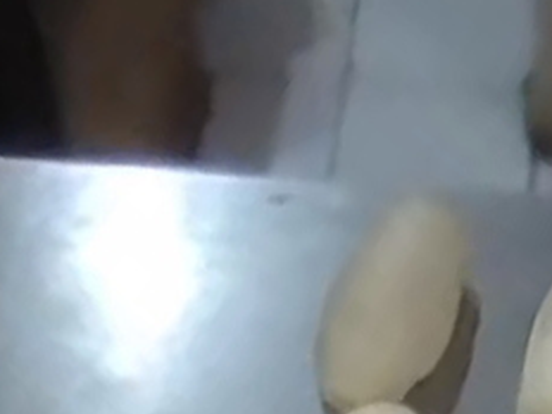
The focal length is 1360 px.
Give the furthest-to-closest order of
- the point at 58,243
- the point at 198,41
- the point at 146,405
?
the point at 198,41 > the point at 58,243 > the point at 146,405

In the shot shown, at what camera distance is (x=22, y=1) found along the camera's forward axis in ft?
4.37

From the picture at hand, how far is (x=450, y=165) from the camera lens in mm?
2018

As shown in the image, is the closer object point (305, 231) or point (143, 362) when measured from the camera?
point (143, 362)

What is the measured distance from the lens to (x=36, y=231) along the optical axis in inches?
33.60

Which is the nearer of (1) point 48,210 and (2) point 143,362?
(2) point 143,362

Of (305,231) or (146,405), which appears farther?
(305,231)

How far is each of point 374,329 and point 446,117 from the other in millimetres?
1292

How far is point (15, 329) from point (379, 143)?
1250mm

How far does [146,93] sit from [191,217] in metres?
1.34

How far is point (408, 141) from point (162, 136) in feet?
1.43

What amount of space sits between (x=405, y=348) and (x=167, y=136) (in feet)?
4.99

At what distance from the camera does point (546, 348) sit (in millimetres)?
717

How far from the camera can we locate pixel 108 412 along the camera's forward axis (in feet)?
2.48

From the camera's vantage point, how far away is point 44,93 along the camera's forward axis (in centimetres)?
138.8

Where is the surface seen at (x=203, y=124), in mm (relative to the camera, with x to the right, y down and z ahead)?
(-121, -138, 2294)

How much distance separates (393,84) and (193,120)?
43.5 cm

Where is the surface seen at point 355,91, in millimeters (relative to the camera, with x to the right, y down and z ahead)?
(117, -170, 2000)

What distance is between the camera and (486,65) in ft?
6.85

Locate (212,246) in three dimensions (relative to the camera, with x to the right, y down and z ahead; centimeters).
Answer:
(-3.8, 2.4, 84.3)

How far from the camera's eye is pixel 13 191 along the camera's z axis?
879 millimetres

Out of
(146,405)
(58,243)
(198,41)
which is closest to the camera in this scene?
(146,405)

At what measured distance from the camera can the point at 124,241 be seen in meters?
0.84
